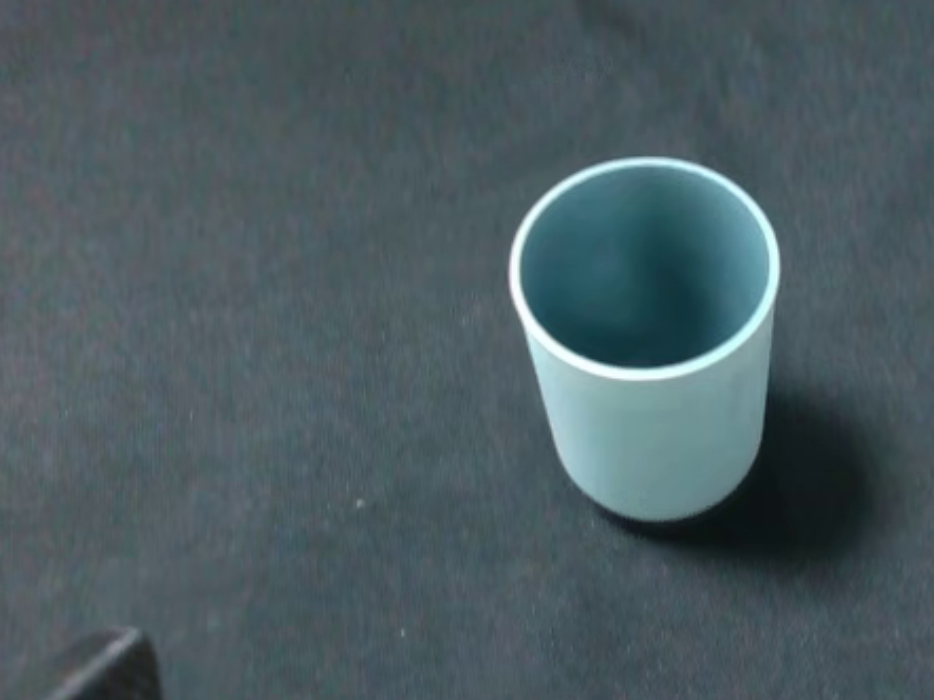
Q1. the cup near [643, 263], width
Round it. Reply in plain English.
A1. Roughly 6 cm.

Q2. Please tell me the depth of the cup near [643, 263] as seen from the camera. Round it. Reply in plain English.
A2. About 38 cm from the camera.

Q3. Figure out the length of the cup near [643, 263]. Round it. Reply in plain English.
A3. Roughly 11 cm.

